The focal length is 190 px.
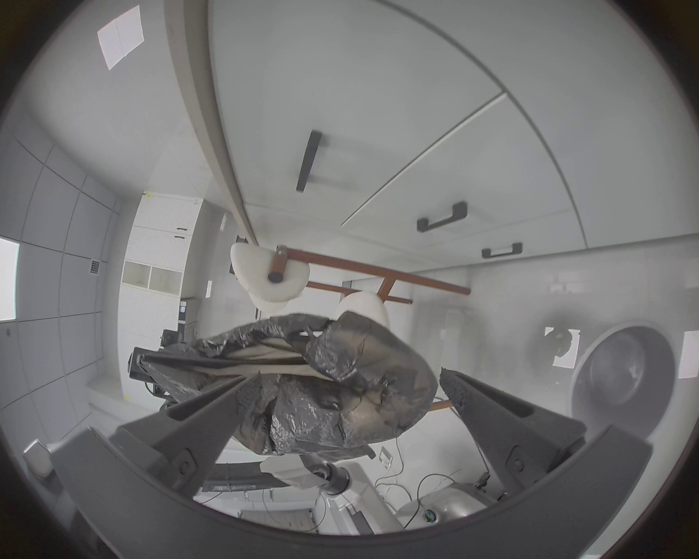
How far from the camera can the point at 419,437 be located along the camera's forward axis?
2.256 feet

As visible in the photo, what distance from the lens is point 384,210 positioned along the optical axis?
320mm

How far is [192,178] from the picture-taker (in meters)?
1.07

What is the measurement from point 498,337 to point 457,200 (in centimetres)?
53.2

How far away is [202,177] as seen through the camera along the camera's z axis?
1.06 m

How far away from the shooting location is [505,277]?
20.88 inches

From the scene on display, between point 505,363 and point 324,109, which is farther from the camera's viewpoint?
point 505,363

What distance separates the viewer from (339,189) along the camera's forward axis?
0.27 m

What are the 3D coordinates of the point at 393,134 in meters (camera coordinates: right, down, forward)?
(0.043, -0.143, 0.155)

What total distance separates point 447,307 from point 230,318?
77.90 inches

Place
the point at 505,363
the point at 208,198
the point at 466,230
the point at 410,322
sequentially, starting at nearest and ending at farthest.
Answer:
the point at 466,230 → the point at 505,363 → the point at 410,322 → the point at 208,198

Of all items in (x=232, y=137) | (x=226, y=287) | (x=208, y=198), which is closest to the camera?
(x=232, y=137)

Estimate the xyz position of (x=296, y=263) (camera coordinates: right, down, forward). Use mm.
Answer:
(-119, -36, 410)

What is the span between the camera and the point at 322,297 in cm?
159.6

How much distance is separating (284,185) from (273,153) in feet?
0.26

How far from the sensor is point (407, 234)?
0.42 m

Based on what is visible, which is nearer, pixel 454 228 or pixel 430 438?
pixel 454 228

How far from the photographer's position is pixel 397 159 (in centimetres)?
19.2

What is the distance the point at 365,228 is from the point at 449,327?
57.8 cm

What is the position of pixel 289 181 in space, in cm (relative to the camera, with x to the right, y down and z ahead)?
(-9.4, -15.2, 26.5)

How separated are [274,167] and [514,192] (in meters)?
0.33

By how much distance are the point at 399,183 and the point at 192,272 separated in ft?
6.63

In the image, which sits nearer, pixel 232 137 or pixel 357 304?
pixel 232 137
